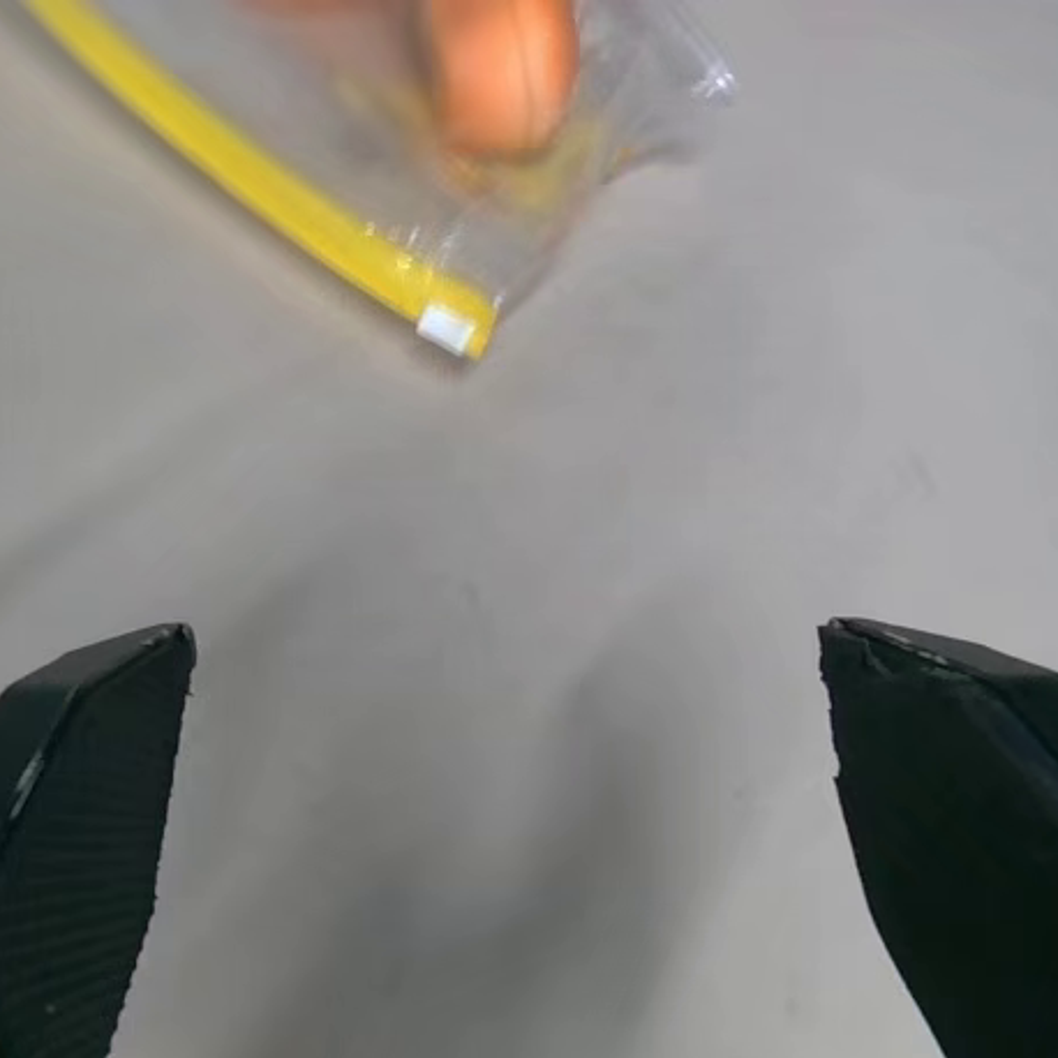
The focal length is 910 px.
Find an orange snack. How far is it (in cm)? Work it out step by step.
Position in the image: (502, 56)
Edge pixels: (433, 77), (576, 77)
Span in the image = 576 − 433 = 143 px
True span ≈ 3.8 cm
Depth = focal length × true span / span in the image = 910 × 3.8 / 143 = 24.2 cm
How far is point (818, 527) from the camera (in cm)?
19.1
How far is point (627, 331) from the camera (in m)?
0.22
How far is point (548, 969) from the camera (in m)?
0.13
